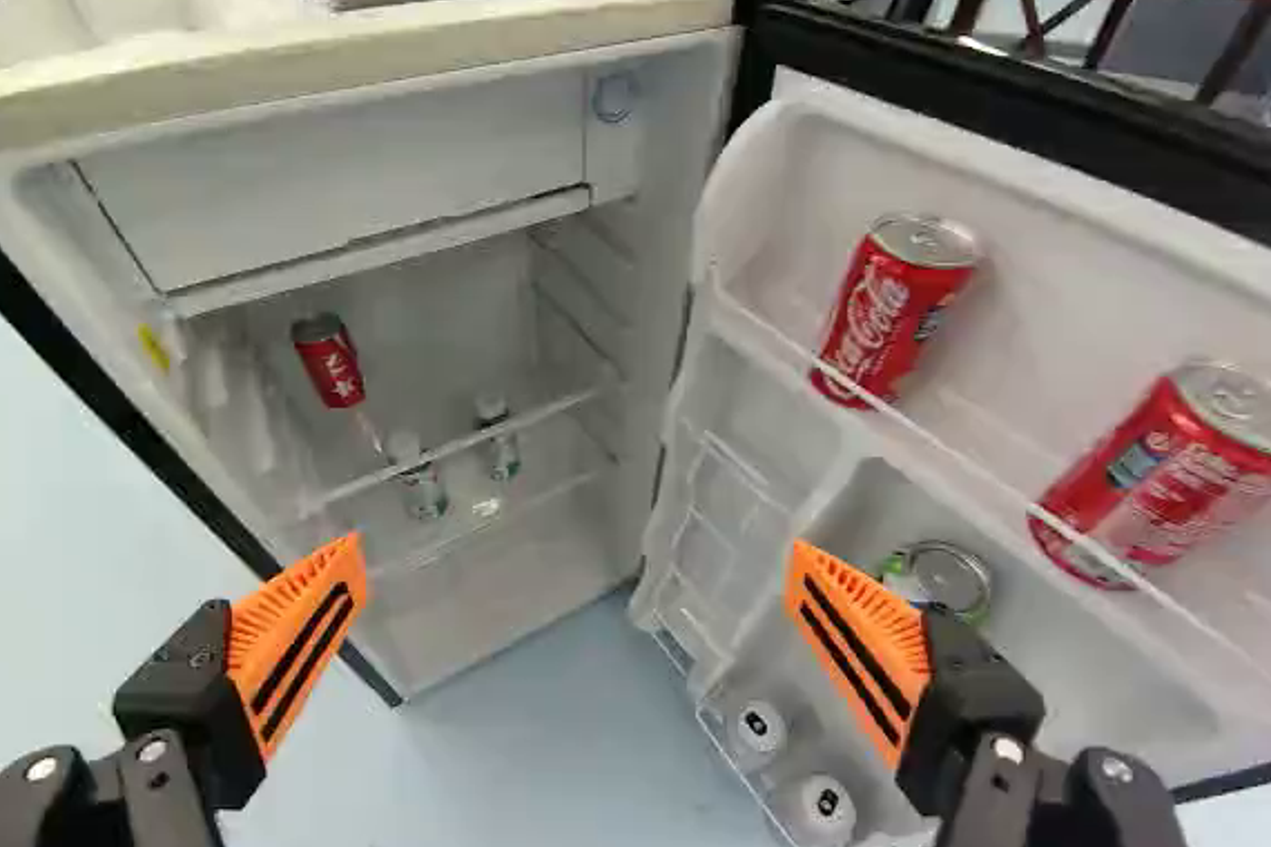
What gripper opening do I need for the red can?
5.9 cm

Which one is farther, camera-wise: the red can or the fridge?
the red can

How far is the fridge from the red can?
37.9 cm

What's the overall length of the red can?
10.9 cm

